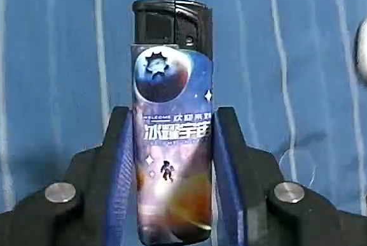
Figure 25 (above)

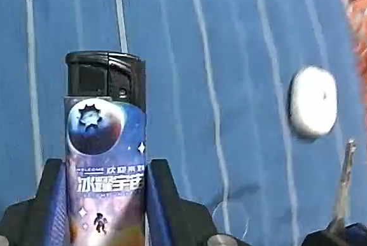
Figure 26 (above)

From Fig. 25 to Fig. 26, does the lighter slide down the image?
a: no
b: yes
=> b
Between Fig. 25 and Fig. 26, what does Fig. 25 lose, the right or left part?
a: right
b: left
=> a
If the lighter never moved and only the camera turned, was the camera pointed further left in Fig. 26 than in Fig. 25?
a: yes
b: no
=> b
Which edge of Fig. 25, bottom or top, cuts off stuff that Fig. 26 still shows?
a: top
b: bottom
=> a
